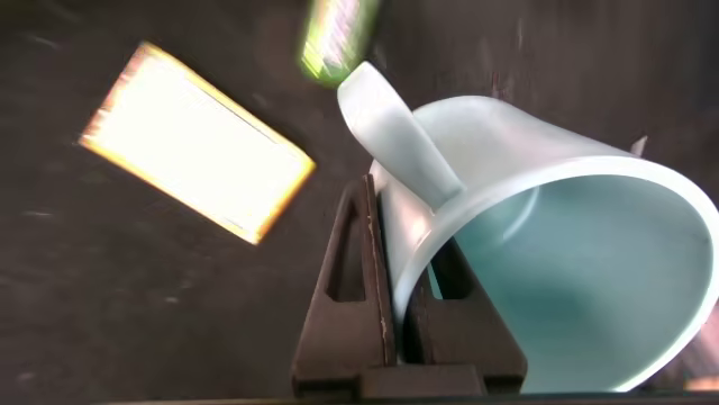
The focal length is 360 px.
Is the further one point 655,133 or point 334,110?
point 655,133

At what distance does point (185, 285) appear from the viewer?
0.22 meters

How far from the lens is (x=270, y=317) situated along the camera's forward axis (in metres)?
0.24

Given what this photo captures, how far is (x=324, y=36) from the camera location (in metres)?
0.20

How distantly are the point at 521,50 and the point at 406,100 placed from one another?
0.302ft

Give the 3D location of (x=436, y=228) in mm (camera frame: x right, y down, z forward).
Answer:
(17, 6, 74)

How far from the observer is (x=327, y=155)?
9.05 inches

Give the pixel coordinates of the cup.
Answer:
[539,259]

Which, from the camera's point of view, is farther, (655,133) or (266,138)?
(655,133)

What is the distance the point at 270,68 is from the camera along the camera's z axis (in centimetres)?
21.1

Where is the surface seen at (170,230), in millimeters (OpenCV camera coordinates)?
(-108, 17, 215)

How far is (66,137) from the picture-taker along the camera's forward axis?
0.19 metres

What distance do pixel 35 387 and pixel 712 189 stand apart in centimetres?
54.0

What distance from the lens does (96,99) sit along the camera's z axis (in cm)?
19.3

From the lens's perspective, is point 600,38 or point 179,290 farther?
point 600,38

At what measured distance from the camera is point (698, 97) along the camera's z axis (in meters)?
0.30

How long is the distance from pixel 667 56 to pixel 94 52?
396mm

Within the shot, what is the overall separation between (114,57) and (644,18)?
360 mm
